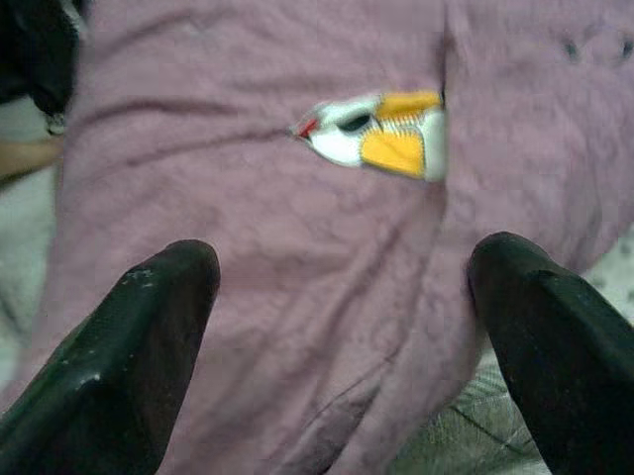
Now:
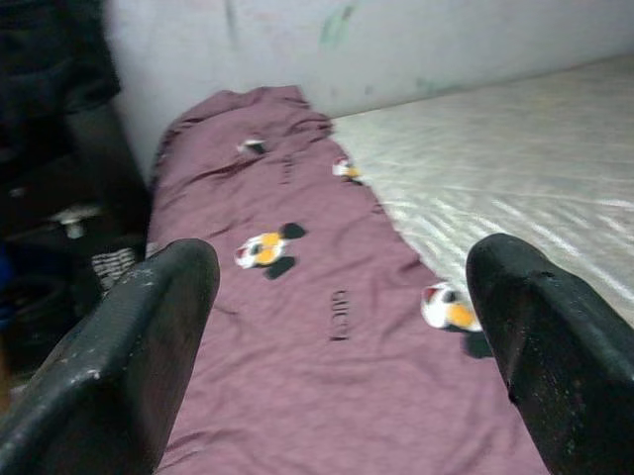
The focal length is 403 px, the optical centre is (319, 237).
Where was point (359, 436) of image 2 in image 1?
[429, 24]
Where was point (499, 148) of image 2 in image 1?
out of view
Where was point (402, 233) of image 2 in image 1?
out of view
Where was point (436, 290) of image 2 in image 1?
out of view
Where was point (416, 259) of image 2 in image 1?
out of view
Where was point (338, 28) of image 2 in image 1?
out of view
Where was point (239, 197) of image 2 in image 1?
out of view
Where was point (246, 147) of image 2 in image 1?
out of view
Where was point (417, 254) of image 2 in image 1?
out of view
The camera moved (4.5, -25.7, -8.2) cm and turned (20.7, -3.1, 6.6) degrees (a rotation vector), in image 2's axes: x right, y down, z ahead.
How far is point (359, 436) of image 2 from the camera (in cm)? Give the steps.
In image 1: (429, 24)
Lens distortion: small
Without the rotation = (429, 24) rotated by (-20.7, 3.1, -6.6) degrees = (424, 174)
Shift in y = 174 - 436 = -262 px
Pixels from centre = 174 - 237 = -63 px
Depth = (focal length · move down - pixels from centre · move ahead) / shift = (403 · (-25.7) - (-63) · (-8.2)) / (-262) = (-10357.1 - 516.6) / (-262) = -10873.7 / (-262) = 41.5 cm
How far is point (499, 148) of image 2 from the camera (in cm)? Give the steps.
In image 1: out of view, so can't triangulate
Estimated depth ≈ 96.2 cm
